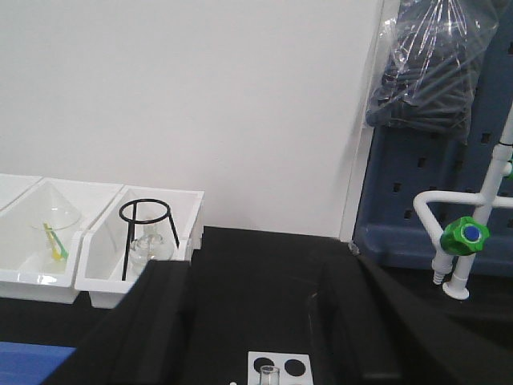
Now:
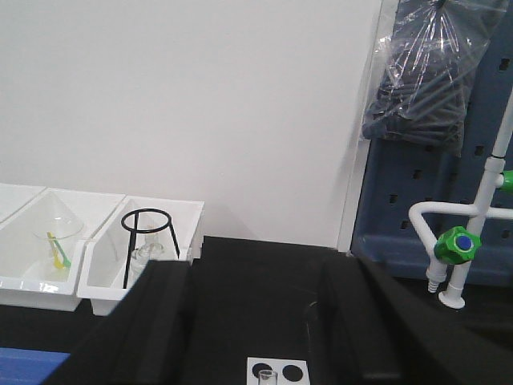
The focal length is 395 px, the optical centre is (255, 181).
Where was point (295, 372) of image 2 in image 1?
[297, 367]
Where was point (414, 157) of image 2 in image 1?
[418, 145]
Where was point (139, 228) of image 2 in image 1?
[137, 218]
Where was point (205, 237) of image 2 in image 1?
[205, 228]
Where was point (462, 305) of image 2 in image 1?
[467, 296]
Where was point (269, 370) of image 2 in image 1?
[271, 366]
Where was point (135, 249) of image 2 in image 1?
[134, 239]
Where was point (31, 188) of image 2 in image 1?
[27, 179]
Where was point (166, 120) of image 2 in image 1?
[164, 108]
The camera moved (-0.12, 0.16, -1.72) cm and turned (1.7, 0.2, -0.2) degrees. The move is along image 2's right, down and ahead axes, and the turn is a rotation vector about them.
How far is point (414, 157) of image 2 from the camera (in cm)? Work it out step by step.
Match in image 1: (418, 145)
Lens distortion: small
Corrected for the turn = (418, 145) rotated by (-1.7, -0.2, 0.2) degrees = (416, 157)
Parallax in x = 416 − 414 = 2 px, too small to triangulate
Depth ≈ 75.3 cm
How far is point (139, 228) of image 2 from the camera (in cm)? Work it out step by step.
Match in image 1: (137, 218)
Lens distortion: small
Corrected for the turn = (137, 218) rotated by (-1.7, -0.2, 0.2) degrees = (135, 229)
Parallax in x = 135 − 139 = -4 px, too small to triangulate
Depth ≈ 69.1 cm
